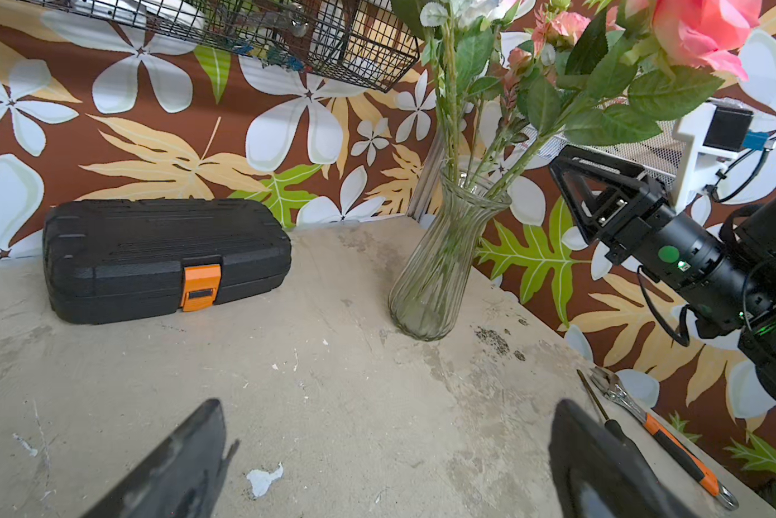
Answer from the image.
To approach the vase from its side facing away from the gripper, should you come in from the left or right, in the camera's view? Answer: right
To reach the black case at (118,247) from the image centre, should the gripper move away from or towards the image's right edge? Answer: away from
